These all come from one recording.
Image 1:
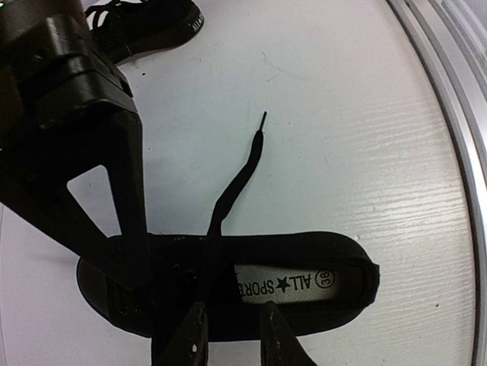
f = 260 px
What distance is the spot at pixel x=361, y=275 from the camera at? 136mm
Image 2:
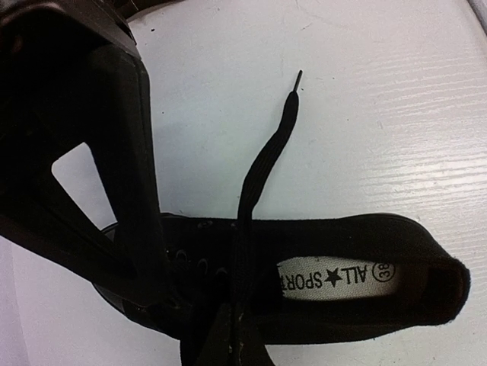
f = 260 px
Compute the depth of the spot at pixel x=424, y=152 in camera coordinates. 129mm
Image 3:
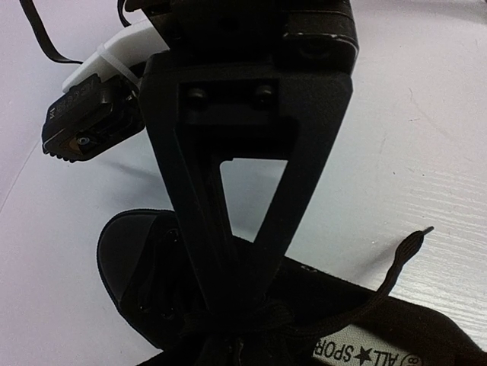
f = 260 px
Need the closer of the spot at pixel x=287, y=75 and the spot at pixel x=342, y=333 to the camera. The spot at pixel x=287, y=75
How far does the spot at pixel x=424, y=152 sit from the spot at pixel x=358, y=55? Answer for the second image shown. 79mm
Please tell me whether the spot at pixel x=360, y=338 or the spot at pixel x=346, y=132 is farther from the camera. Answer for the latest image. The spot at pixel x=346, y=132
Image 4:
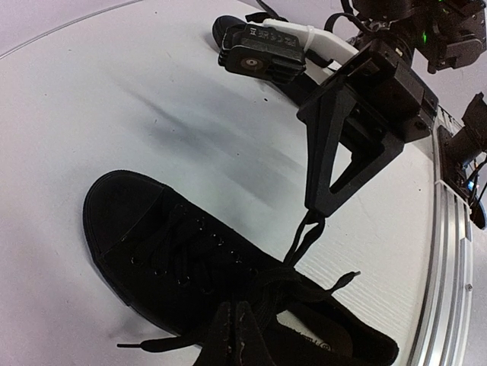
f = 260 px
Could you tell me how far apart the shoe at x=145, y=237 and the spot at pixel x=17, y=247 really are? 129mm
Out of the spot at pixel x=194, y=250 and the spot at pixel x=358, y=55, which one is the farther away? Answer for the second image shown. The spot at pixel x=358, y=55
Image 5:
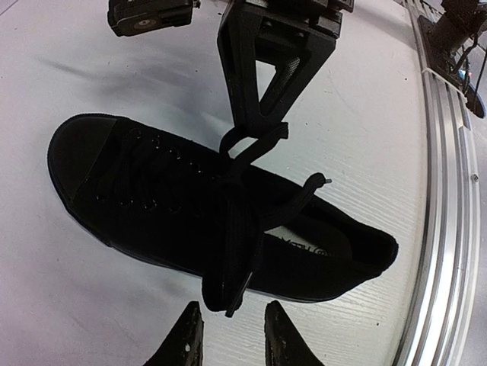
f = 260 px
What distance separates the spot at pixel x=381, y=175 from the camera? 230mm
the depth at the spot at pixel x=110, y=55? 243mm
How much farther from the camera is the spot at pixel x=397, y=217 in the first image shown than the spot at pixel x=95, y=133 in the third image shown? 50mm
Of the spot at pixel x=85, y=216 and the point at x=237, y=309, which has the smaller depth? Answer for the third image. The point at x=237, y=309
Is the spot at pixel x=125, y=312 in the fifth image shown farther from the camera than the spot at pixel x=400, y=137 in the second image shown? Yep
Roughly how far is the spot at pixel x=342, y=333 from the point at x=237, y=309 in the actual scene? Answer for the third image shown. 75mm
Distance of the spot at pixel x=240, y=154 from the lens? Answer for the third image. 96mm
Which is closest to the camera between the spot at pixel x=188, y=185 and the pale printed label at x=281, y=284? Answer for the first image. The pale printed label at x=281, y=284
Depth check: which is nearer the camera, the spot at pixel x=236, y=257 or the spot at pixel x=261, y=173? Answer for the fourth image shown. The spot at pixel x=236, y=257
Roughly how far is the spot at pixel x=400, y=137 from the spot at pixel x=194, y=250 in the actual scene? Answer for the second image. 137mm
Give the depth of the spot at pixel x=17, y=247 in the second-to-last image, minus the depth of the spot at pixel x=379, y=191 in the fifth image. -62mm
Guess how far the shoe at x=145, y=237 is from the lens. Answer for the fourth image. 162mm
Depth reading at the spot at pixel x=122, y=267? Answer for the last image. 171mm
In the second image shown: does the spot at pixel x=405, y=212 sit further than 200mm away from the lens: Nope
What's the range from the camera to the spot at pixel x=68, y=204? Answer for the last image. 152mm
